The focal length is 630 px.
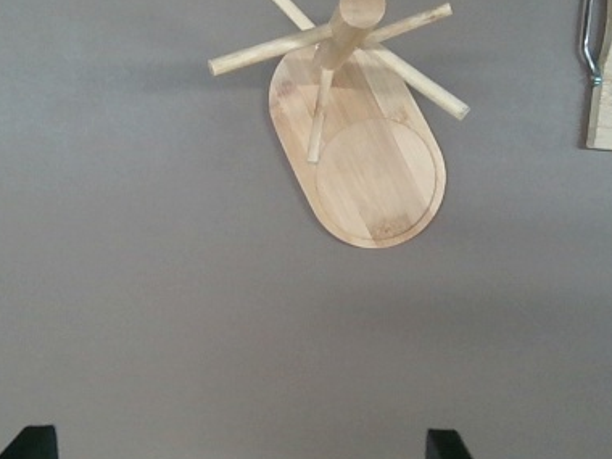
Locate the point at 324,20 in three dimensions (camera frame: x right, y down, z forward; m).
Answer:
(0.018, -0.204, 0.607)

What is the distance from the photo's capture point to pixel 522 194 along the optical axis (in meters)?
0.640

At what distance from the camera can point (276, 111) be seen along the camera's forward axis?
0.605 m

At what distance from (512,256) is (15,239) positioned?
50.5 centimetres

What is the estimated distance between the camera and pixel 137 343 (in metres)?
0.636

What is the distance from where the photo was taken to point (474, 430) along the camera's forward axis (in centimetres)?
66.9

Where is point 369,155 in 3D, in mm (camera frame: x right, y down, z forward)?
(62, -73, 615)

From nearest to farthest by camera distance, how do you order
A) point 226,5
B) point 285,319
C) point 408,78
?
point 408,78 → point 226,5 → point 285,319

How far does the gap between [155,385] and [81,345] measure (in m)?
0.087

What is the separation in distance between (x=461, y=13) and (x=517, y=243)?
0.776 ft

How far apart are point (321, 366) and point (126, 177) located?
0.276m

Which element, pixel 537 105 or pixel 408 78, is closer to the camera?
pixel 408 78

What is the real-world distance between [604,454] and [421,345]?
238 mm

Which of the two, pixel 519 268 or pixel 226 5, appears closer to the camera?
pixel 226 5

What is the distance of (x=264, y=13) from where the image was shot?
1.978 feet

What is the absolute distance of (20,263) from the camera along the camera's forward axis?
0.618 metres

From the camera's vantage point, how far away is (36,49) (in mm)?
594

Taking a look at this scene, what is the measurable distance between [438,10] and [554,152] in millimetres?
248

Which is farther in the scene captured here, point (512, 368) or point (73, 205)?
point (512, 368)

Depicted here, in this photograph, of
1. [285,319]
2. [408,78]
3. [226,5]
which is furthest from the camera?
[285,319]

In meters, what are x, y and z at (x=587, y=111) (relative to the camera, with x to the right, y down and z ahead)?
(0.280, -0.118, 0.633)

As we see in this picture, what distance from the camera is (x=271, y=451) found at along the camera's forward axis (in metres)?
0.659

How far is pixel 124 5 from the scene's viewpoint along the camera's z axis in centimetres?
59.4
